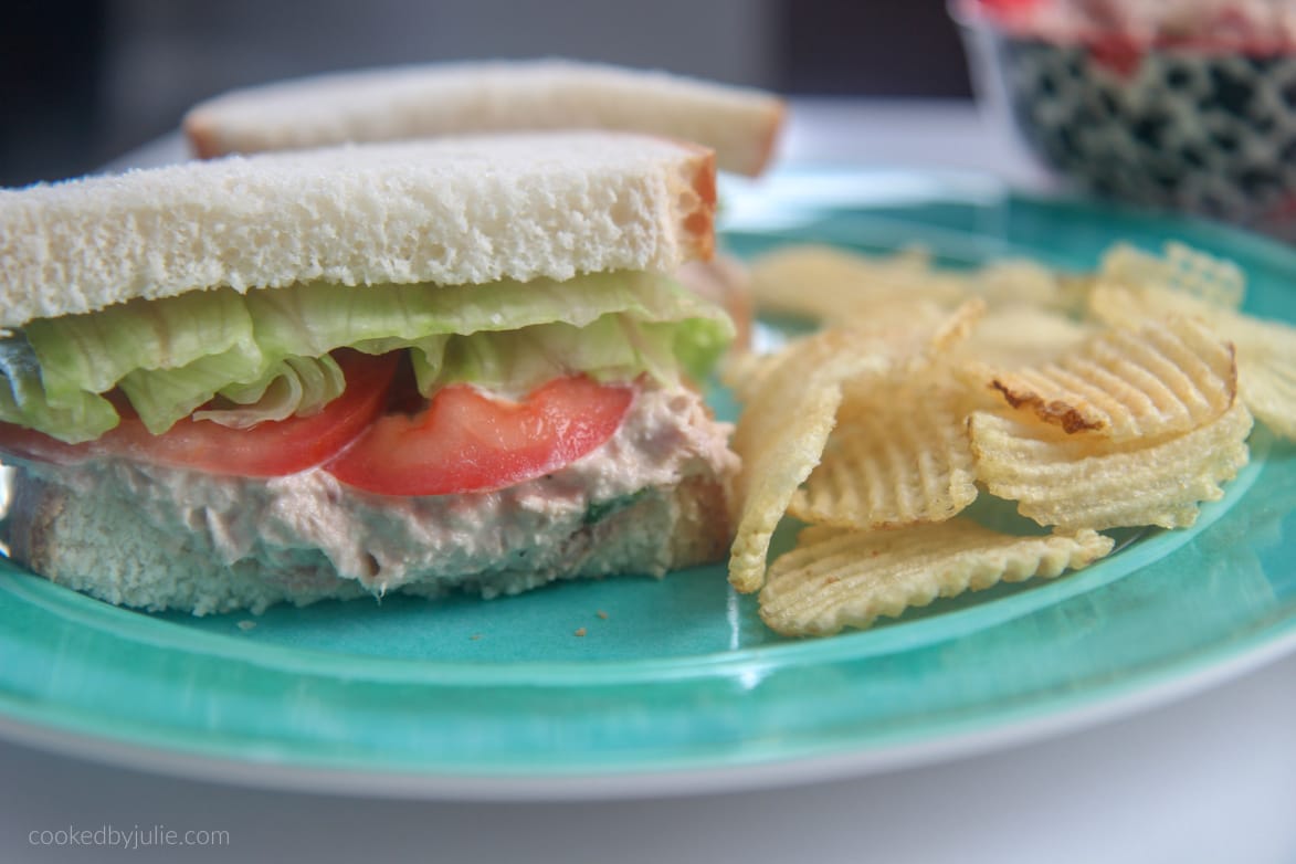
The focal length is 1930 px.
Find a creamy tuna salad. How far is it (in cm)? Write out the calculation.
Pixel: (414, 530)
Opposite edges: (67, 504), (726, 483)
Apparent span = √((726 − 67)² + (504 − 483)²) = 659 px
Actual span ≈ 10.0 cm
Distance = focal length × actual span ÷ apparent span = 1930 × 10.0 ÷ 659 = 29.3 cm
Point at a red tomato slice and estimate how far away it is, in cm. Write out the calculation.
Pixel: (482, 438)
Opposite edges: (324, 469), (628, 407)
Apparent span = √((628 − 324)² + (469 − 407)²) = 310 px
Actual span ≈ 4.7 cm
Distance = focal length × actual span ÷ apparent span = 1930 × 4.7 ÷ 310 = 29.3 cm
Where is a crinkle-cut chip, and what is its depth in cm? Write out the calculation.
Pixel: (905, 571)
Opposite edges: (759, 598), (1109, 538)
Apparent span = √((1109 − 759)² + (598 − 538)²) = 355 px
Actual span ≈ 5.0 cm
Distance = focal length × actual span ÷ apparent span = 1930 × 5.0 ÷ 355 = 27.2 cm
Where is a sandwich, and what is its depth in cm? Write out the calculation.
Pixel: (487, 106)
Opposite edges: (187, 117), (783, 106)
Apparent span = √((783 − 187)² + (117 − 106)²) = 596 px
Actual span ≈ 12.8 cm
Distance = focal length × actual span ÷ apparent span = 1930 × 12.8 ÷ 596 = 41.4 cm
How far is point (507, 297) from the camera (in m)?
0.295
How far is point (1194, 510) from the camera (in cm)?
28.4
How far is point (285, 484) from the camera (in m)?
0.286
